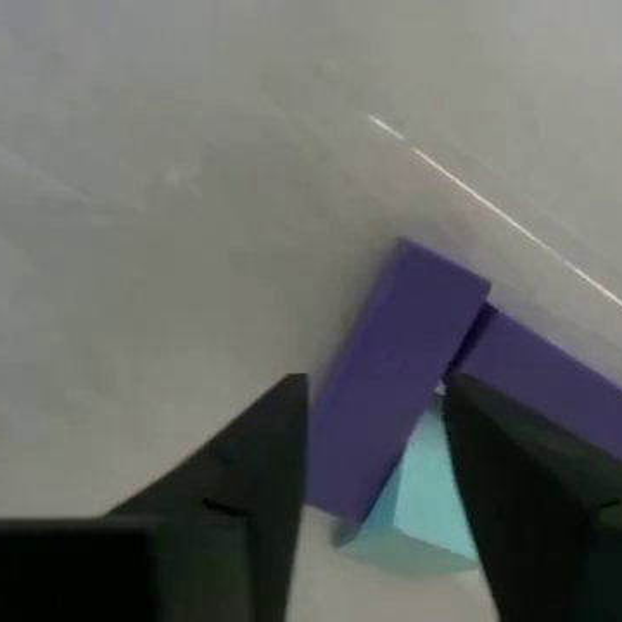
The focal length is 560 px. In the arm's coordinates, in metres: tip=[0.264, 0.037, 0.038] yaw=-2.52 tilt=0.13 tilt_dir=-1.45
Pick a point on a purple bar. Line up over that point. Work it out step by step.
Purple bar: at (387, 375)
Going straight down, the gripper lands at: (369, 341)
Error right in the picture: about 0.005 m
Error up in the picture: about -0.010 m
Picture right, in the arm's axes = (cos(yaw), sin(yaw)) = (cos(-2.52), sin(-2.52)) = (-0.813, -0.582)
Picture up, in the arm's axes = (-sin(yaw), cos(yaw)) = (0.582, -0.813)
Move = error right * picture right + error up * picture up = 0.005 * (-0.813, -0.582) + (-0.010) * (0.582, -0.813) = (-0.010, 0.005) m
Goal = tip + move = (0.264, 0.037) + (-0.010, 0.005) = (0.254, 0.042) m
Distance to move = sqrt((-0.010)^2 + 0.005^2) = 0.011 m
Lined up already (within 0.02 m)? 0.011 < 0.02, so yes
